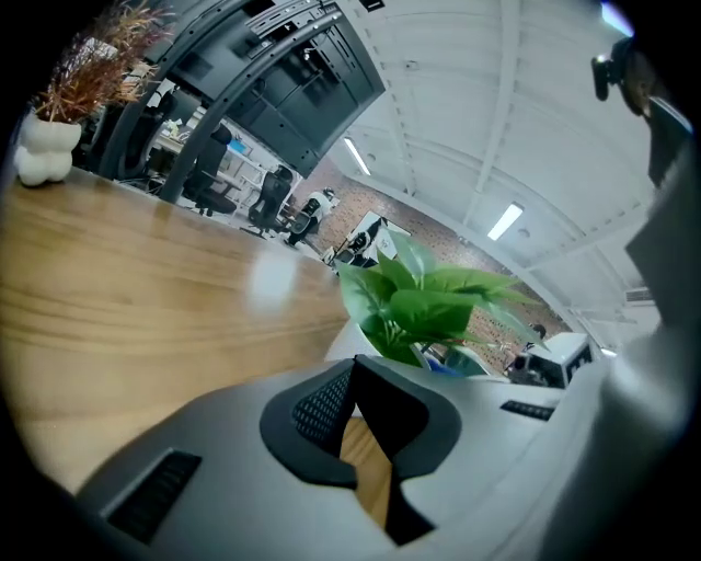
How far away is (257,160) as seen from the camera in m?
2.59

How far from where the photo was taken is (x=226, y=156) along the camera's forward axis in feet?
6.44

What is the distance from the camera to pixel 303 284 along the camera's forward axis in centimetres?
35.1

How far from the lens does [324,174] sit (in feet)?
12.25

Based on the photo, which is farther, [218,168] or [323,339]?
[218,168]

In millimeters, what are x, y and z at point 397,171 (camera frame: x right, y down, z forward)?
(1013, -2401, 3242)

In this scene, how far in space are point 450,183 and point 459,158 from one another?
0.65m

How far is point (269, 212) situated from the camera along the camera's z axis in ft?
6.35

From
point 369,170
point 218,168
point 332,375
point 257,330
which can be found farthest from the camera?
point 369,170

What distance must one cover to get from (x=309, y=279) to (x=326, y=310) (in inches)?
4.34

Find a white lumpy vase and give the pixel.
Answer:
[43, 148]

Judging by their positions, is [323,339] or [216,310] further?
[323,339]

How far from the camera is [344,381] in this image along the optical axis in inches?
3.43

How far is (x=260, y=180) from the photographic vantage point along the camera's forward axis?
7.663 feet

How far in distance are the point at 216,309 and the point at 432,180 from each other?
375.6 centimetres

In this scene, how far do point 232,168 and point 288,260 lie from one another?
124.78 inches

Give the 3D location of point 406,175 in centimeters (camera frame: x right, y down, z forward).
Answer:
(115.6, -216.0, 303.8)

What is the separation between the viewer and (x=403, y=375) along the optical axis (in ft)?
0.25
